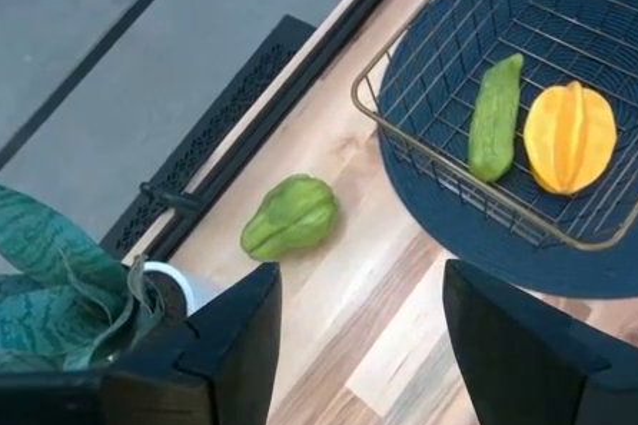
Prompt: Does the pale green fruit near (288, 216) exceed the width that fits between gripper fingers opened to 4cm?
Response: Yes

Prompt: Which side of the image would the pale green fruit near (288, 216) move toward on its way to the spiky potted plant, the left or the right?
Response: Left

